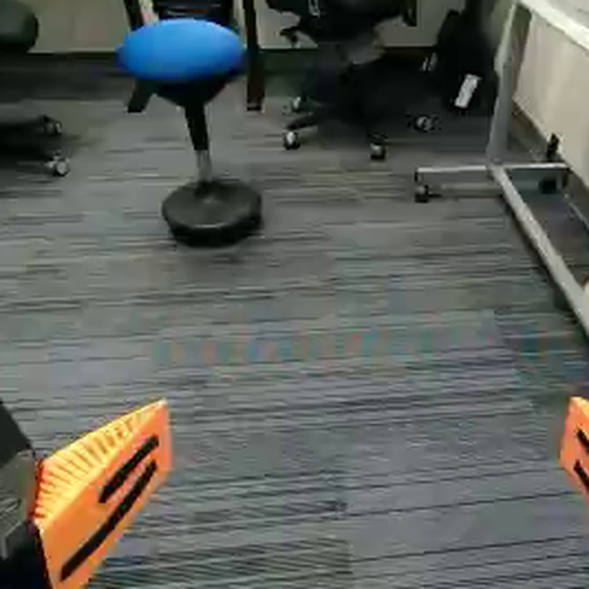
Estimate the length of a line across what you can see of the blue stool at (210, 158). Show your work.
Real span ≈ 62.4 cm
Endpoints: (171, 20), (234, 241)
Span in the image = √((234 − 171)² + (241 − 20)²) = 230 px
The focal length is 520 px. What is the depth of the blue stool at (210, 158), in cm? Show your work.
Distance from the camera = focal length × real span ÷ span in the image = 520 × 62.4 ÷ 230 = 141.1 cm
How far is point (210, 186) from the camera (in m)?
1.733
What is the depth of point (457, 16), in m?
2.696
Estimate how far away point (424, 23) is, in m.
2.819
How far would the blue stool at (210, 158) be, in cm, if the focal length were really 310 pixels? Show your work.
Distance from the camera = focal length × real span ÷ span in the image = 310 × 62.4 ÷ 230 = 84.1 cm
